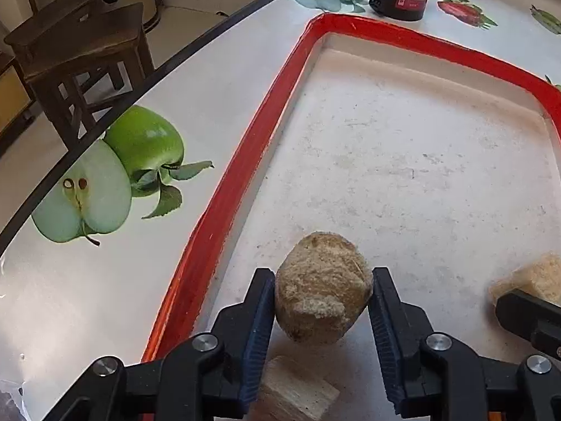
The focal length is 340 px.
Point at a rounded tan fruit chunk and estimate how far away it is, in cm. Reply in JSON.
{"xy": [323, 280], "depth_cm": 10.4}
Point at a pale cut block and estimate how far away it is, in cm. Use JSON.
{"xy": [296, 399], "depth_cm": 9.6}
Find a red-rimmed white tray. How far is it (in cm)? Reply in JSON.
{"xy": [452, 163], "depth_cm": 19.2}
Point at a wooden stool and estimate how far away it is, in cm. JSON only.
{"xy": [93, 45], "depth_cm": 71.0}
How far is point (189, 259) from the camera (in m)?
0.12
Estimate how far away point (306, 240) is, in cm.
11.6
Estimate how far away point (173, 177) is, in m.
0.17
